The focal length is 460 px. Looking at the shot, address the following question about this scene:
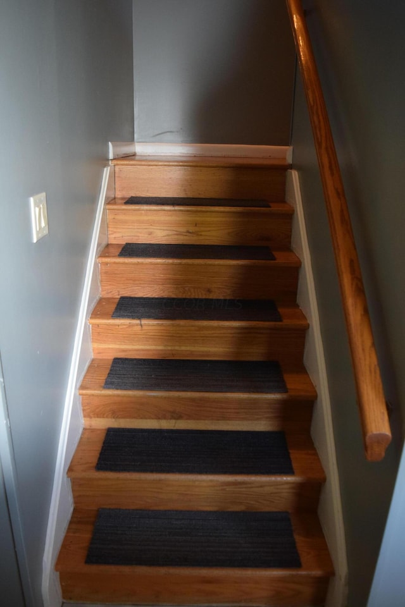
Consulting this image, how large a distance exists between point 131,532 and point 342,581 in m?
0.64

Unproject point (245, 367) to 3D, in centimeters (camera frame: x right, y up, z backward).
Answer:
(17, -25, -177)

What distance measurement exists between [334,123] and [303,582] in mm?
1475

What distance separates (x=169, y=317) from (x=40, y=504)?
791 millimetres

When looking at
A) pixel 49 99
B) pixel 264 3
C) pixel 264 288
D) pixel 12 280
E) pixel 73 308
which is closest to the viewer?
pixel 12 280

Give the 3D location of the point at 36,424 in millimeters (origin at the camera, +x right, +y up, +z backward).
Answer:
(-450, -328, -1238)

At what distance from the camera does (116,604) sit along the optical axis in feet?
4.56

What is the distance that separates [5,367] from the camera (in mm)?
1026

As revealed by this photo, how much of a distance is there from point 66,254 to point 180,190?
992 mm

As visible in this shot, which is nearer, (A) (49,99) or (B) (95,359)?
(A) (49,99)

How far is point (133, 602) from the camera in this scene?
139cm

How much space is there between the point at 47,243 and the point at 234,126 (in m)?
2.20

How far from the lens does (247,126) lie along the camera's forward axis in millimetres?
3111

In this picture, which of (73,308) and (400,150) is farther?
(73,308)

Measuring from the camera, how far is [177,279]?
197 centimetres

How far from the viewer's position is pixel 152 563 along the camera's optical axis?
4.42ft

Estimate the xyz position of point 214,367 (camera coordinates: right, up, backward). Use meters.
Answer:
(0.05, -0.25, -1.77)

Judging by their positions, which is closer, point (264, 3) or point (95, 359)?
point (95, 359)

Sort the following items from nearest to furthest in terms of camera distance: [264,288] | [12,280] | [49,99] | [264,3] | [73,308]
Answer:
[12,280] → [49,99] → [73,308] → [264,288] → [264,3]

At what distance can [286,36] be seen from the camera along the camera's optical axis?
2.96 metres

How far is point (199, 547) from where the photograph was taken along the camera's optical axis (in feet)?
4.57

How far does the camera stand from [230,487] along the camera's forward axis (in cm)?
148

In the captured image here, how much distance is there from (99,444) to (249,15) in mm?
2774
